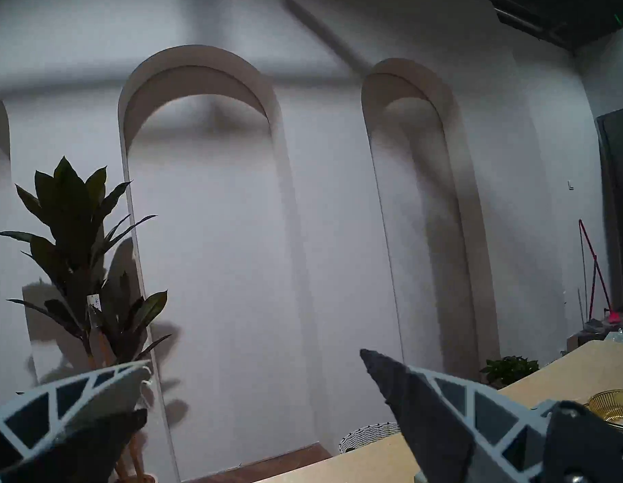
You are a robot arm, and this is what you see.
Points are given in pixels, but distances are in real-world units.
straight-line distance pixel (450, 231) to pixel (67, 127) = 232.3 centimeters.
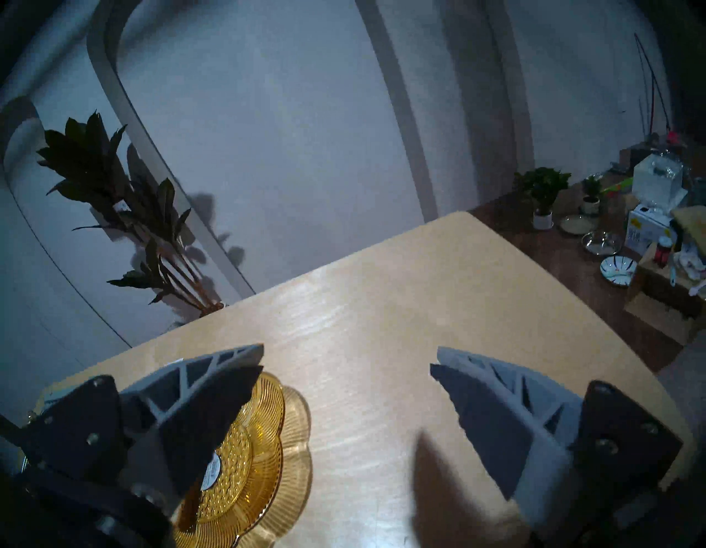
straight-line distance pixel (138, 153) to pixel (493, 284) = 169.1 centimeters.
